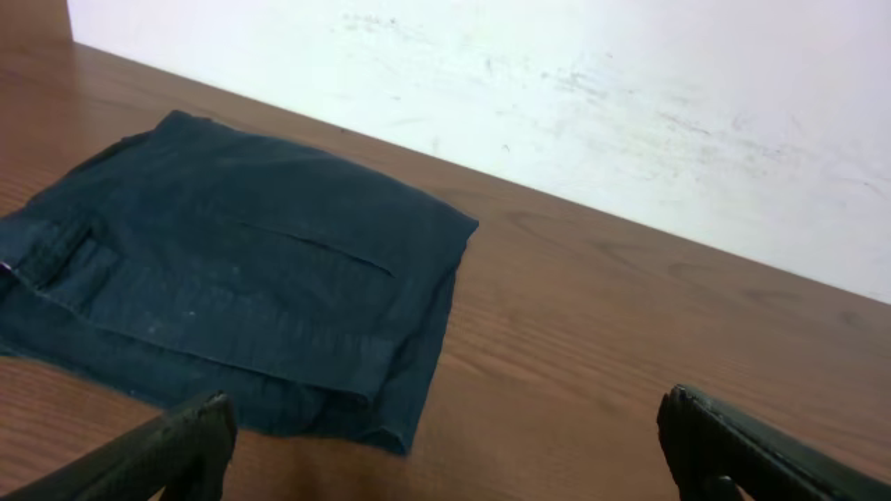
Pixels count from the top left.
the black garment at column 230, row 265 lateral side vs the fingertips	Left
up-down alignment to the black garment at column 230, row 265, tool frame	54 millimetres down
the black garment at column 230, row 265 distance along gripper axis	169 millimetres
